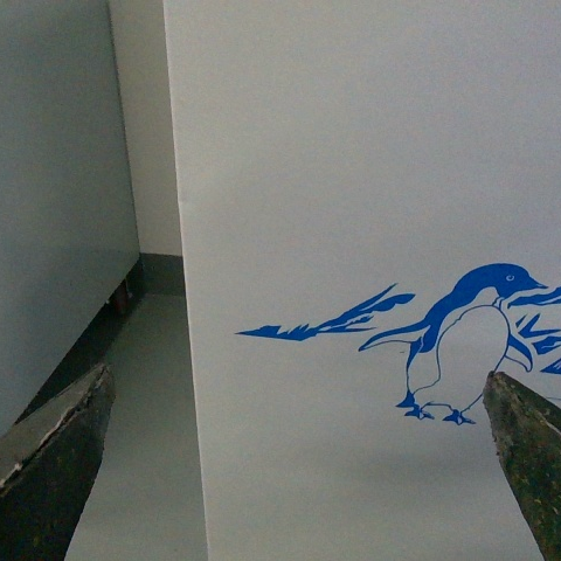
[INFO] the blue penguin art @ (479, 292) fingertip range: 22.2 cm.
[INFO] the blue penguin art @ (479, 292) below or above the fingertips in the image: Above.
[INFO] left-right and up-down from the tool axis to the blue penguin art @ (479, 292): Right: 12.7 cm and down: 7.5 cm.
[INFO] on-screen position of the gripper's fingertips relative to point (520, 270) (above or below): Below.
